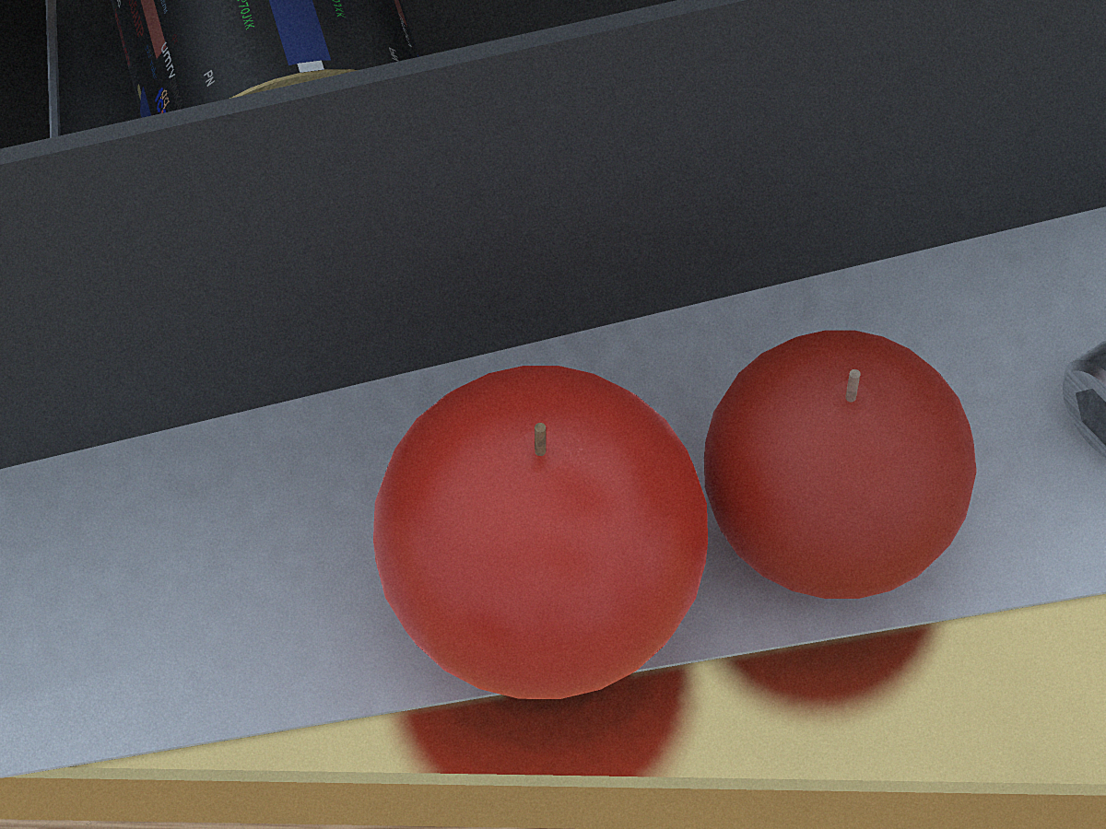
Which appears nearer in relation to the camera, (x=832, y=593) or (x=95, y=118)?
(x=832, y=593)

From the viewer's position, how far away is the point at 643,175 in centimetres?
66.6

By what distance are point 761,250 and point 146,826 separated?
28.05 inches

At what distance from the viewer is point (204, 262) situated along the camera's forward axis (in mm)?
646

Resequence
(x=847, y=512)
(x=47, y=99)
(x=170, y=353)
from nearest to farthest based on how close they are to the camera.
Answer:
1. (x=847, y=512)
2. (x=170, y=353)
3. (x=47, y=99)

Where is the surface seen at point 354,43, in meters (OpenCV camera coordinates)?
(-0.049, -0.092, 0.675)

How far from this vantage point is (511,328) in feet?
2.317

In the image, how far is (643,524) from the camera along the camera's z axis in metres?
0.611

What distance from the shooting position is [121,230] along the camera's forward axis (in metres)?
0.627

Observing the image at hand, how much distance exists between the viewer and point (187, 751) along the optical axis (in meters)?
0.653

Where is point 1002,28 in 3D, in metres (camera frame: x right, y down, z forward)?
(0.109, -0.094, 0.658)

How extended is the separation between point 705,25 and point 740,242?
0.301ft

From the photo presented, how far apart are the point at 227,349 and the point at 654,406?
11.2 cm

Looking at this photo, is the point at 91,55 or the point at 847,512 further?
the point at 91,55

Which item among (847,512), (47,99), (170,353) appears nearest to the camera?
(847,512)

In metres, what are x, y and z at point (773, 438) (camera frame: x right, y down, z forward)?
(0.052, 0.006, 0.634)

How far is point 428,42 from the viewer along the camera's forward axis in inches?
30.14

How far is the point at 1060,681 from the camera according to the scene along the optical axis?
0.663m

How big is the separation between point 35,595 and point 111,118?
0.149m

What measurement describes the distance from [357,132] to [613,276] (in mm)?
103

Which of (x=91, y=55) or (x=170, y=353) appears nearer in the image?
(x=170, y=353)

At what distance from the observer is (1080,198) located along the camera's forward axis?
73.2 cm
